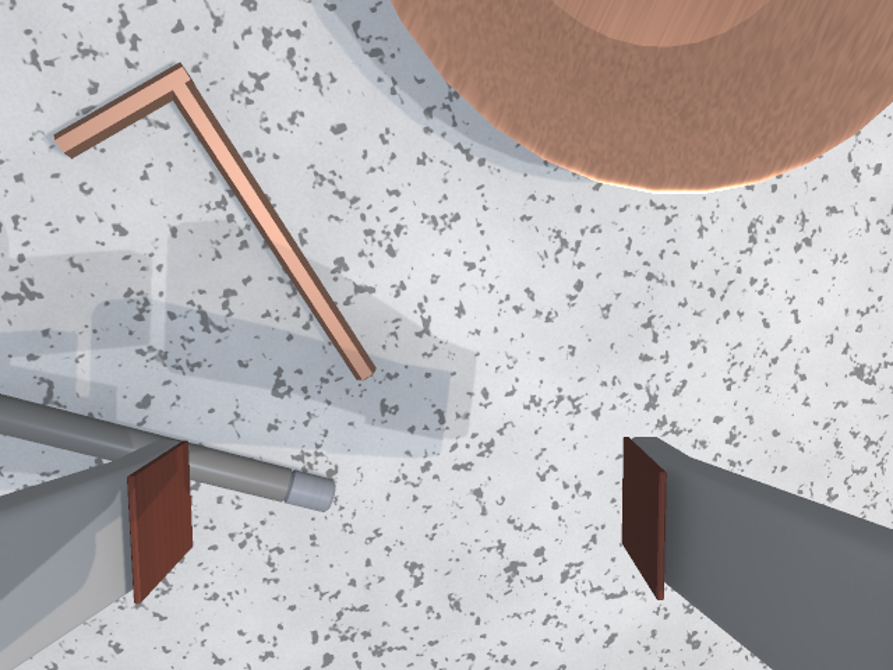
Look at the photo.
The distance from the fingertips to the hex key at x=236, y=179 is 3.3 in.
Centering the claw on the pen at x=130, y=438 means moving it 2.8 in left and 0.3 in up.
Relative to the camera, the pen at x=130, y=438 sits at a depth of 6.7 in.
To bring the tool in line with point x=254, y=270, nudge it left.
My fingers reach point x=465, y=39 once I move 0.5 in right, 3.9 in up and 0.6 in forward.
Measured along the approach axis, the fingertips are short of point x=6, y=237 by 0.6 in.
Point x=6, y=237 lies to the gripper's left.
